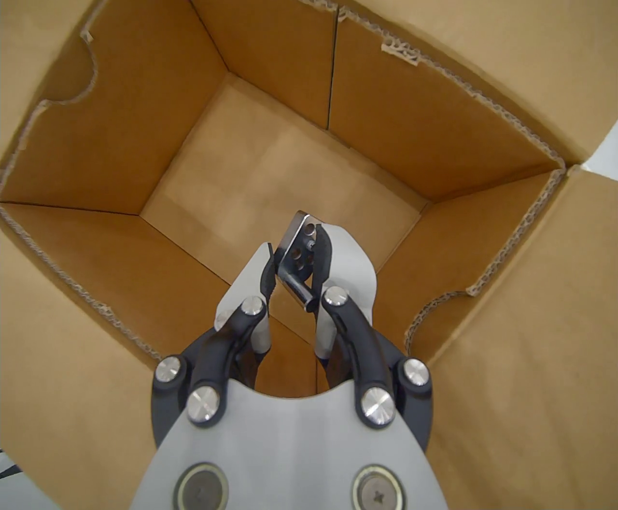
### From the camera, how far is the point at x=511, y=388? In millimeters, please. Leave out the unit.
92

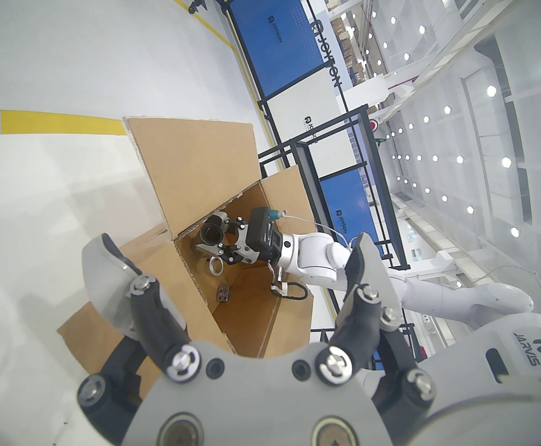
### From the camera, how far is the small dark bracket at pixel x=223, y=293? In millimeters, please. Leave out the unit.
468

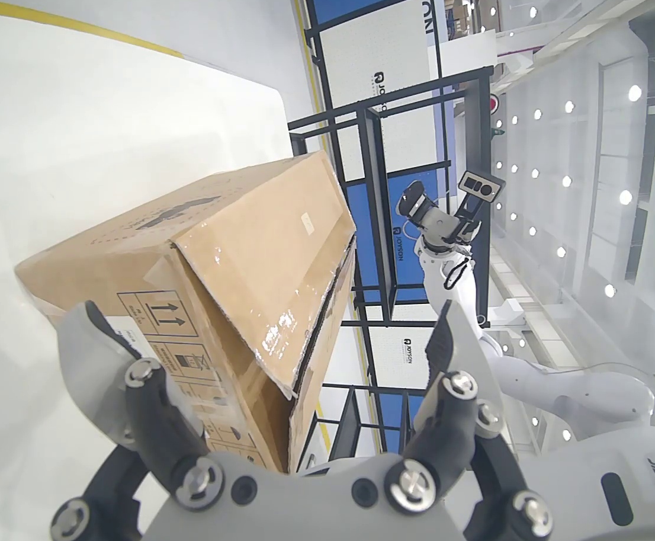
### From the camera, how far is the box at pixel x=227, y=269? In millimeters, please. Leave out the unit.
142

